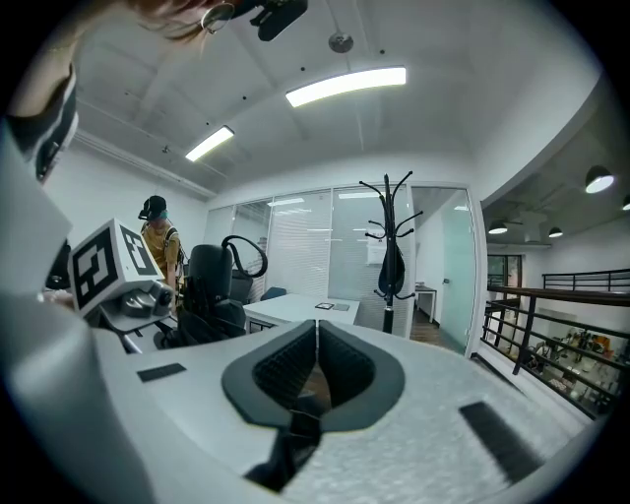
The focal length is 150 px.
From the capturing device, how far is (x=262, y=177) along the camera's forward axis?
9.227 feet

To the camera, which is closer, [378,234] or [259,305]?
[259,305]

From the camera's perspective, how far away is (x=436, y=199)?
211.2 centimetres

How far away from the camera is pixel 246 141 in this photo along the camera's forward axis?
2.528 metres

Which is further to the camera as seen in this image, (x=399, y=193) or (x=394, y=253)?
(x=399, y=193)

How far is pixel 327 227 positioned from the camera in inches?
85.57

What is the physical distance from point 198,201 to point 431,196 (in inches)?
205.67

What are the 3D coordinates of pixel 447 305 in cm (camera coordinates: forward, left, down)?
(211.8, -237.8, 106.0)

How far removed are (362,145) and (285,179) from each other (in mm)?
1481

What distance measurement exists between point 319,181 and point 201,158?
286.1cm

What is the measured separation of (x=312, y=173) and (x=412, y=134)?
74.17 inches

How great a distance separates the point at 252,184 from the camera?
9.466ft

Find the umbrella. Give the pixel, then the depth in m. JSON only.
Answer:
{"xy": [392, 270], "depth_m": 0.737}

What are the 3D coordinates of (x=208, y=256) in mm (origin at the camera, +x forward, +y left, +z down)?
(113, 97, 7)

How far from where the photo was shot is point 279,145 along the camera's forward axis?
8.877 feet

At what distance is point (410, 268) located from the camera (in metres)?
1.711

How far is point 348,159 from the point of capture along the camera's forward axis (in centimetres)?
220.6

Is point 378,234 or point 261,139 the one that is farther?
point 261,139
